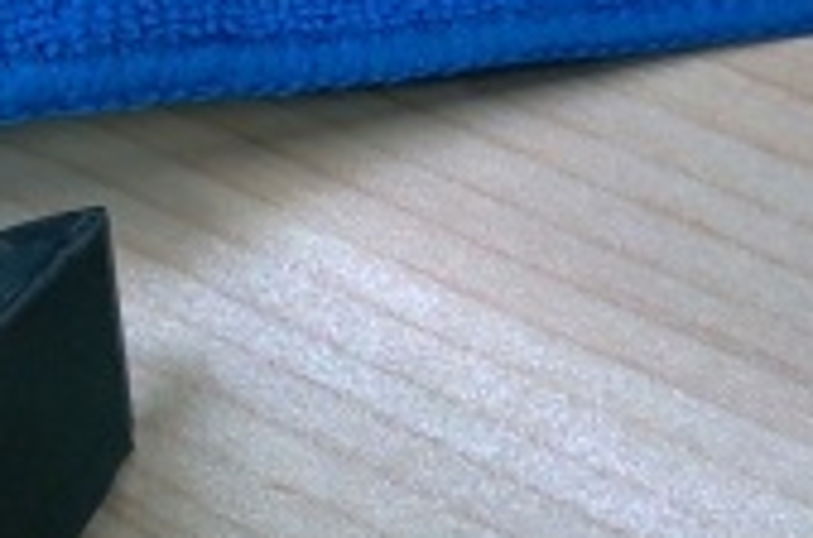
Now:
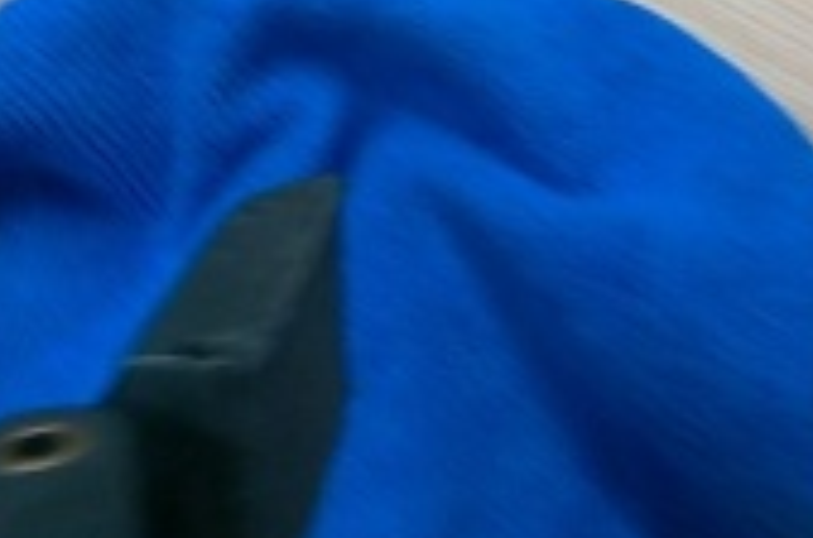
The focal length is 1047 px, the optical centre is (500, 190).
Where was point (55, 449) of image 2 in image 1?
on the gripper
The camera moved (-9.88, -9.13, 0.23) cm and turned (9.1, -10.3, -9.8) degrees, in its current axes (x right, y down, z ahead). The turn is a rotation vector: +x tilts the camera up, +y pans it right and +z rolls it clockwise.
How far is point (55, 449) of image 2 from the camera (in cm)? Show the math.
In image 1: it moves with the camera, so can't triangulate
Estimated depth ≈ 6.7 cm
